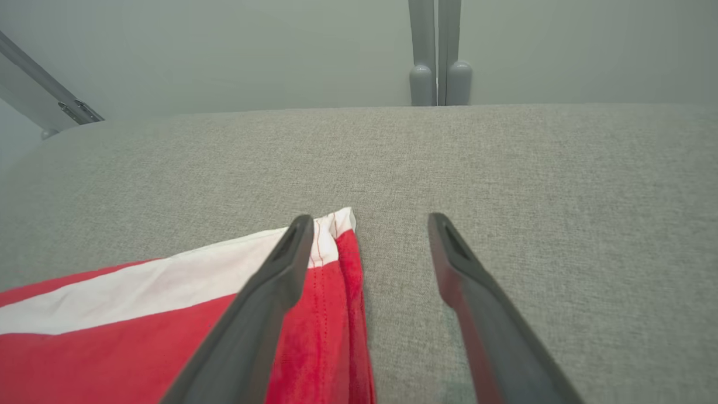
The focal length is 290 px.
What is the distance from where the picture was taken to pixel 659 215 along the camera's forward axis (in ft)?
0.510

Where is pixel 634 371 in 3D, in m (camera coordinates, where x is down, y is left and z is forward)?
(0.074, -0.120, 0.119)

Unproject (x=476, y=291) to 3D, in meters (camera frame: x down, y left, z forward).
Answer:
(0.022, -0.029, 0.071)

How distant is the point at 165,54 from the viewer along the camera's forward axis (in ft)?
1.960

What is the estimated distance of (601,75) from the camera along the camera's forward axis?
1.398 feet

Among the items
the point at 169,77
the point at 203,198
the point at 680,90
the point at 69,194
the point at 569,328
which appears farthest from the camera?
the point at 169,77

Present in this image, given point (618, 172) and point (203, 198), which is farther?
point (203, 198)

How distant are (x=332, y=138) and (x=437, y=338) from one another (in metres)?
0.181

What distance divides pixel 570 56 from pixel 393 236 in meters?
0.449

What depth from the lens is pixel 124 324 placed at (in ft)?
0.553

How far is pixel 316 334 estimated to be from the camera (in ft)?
0.453

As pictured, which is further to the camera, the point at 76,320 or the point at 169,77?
the point at 169,77

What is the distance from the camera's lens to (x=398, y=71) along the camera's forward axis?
1.682 ft

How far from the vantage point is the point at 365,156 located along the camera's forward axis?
9.17 inches

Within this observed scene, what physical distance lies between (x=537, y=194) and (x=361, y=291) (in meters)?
0.124

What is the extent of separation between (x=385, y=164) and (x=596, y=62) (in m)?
0.424

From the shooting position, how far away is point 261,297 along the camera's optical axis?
0.241 ft

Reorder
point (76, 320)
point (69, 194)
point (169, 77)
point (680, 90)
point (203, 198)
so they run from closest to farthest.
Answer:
point (76, 320) → point (203, 198) → point (69, 194) → point (680, 90) → point (169, 77)

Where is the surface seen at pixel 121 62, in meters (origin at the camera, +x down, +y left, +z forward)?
(-0.324, 0.553, 0.650)

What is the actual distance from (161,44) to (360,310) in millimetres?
703

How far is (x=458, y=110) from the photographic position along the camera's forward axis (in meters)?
0.251

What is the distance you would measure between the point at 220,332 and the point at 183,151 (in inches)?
11.30

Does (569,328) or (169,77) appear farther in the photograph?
(169,77)
